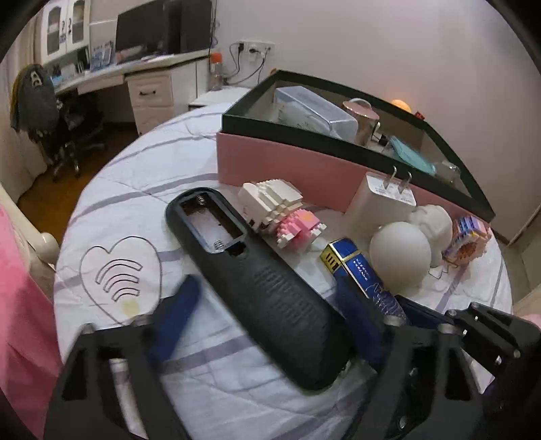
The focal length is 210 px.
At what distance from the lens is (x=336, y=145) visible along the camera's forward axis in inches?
4.88

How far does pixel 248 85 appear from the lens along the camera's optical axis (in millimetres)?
1159

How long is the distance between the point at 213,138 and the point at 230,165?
76 millimetres

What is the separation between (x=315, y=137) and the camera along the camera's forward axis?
12.4 cm

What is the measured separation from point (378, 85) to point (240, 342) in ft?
4.737

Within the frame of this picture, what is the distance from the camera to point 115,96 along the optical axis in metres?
1.316

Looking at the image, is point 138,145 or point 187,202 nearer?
point 187,202

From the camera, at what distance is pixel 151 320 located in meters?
0.070

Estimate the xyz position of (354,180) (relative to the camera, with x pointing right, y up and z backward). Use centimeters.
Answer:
(6.4, 3.0, -13.8)

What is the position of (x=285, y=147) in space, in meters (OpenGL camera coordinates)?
(0.014, 0.051, -0.133)

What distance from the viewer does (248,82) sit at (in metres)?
1.144

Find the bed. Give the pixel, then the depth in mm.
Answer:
(135, 175), 157 mm

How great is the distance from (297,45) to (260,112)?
3.806 feet

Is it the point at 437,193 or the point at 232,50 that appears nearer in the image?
the point at 437,193

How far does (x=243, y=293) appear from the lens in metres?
0.100

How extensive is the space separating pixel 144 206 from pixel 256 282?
10.2 centimetres

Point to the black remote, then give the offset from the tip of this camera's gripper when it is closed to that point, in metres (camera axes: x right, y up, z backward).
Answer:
(257, 280), offset (-0.004, 0.005, 0.026)

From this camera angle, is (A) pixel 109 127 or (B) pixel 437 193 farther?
(A) pixel 109 127

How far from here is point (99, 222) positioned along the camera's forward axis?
4.81 inches
